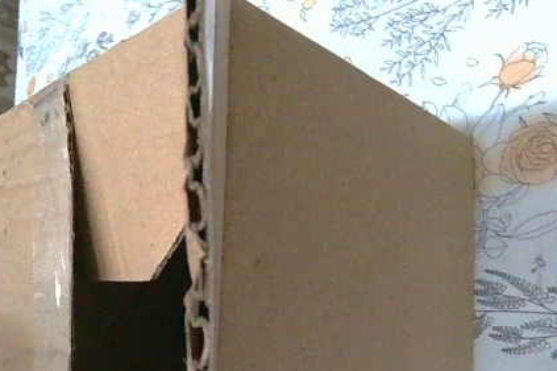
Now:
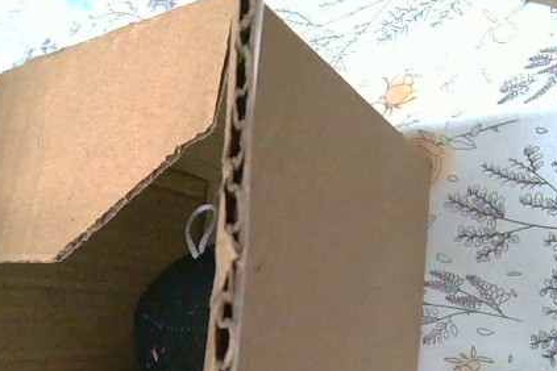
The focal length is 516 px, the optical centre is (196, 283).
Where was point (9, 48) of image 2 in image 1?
[64, 43]
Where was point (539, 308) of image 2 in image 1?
out of view
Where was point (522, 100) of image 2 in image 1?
out of view
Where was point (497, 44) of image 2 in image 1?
out of view
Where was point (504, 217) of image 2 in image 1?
out of view
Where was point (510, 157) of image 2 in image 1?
out of view
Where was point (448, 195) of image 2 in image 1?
out of view
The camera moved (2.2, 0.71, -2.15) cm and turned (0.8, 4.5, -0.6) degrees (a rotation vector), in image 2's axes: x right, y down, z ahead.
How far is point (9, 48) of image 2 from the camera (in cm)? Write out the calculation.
Match in image 1: (64, 43)
Lens distortion: small
With the camera's turn undone = (64, 43) rotated by (-0.8, -4.5, 0.6) degrees = (23, 45)
Disparity in x = 23 - 9 = 14 px
Pixels from centre = 23 - 196 = -173 px
Depth = (focal length × move right - pixels from centre × move ahead) / disparity = (516 × 2.2 - (-173) × (-2.15)) / 14 = (1135.2 - 371.95) / 14 = 763.25 / 14 = 54.5 cm
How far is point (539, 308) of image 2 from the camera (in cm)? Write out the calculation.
Match in image 1: out of view, so can't triangulate
Depth by eye ≈ 20.9 cm
